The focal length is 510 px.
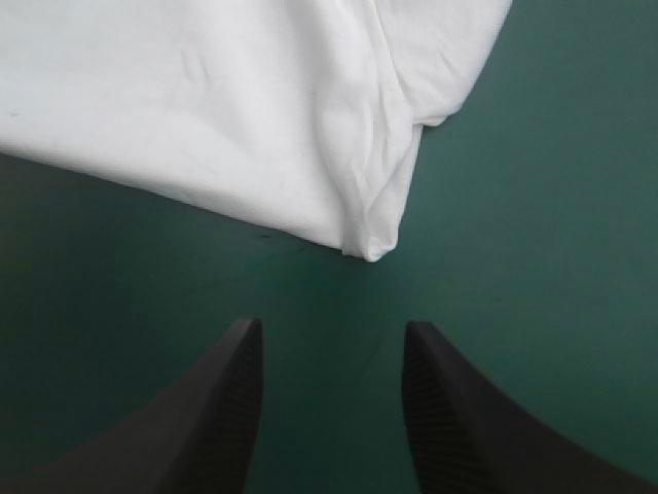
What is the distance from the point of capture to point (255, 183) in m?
0.24

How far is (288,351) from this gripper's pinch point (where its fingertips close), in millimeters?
141

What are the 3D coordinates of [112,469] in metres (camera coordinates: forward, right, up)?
(0.063, -0.026, -0.030)

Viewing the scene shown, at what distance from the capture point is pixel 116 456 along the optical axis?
0.217ft

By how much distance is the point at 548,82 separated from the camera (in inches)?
9.96

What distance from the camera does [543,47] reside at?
253mm

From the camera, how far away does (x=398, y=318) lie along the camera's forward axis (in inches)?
10.12

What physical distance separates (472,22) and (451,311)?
0.14 meters

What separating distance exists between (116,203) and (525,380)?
0.22 meters

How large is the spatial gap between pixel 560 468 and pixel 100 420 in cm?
25.0

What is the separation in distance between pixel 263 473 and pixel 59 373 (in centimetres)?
11.5

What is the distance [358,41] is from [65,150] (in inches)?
5.86

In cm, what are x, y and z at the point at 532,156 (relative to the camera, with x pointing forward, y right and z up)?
(25.4, 10.1, 3.3)

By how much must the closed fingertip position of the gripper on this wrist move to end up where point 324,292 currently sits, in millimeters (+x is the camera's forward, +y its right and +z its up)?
(135, -3, -3)

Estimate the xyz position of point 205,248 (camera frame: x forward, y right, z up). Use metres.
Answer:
(0.256, -0.062, -0.013)

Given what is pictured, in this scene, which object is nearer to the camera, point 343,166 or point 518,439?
point 518,439

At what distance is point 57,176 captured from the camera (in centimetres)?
25.6

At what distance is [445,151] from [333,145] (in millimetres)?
59

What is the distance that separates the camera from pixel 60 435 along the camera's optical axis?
25.8 cm

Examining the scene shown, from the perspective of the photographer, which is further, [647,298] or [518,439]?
[647,298]

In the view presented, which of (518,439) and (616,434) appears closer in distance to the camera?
(518,439)

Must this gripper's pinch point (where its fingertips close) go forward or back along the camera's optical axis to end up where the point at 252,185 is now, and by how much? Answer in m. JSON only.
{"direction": "forward", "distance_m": 0.119}

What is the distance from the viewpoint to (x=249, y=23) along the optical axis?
248 mm

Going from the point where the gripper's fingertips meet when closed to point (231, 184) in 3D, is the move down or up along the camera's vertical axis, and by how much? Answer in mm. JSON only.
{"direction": "up", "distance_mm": 50}

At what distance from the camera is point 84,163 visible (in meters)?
0.24
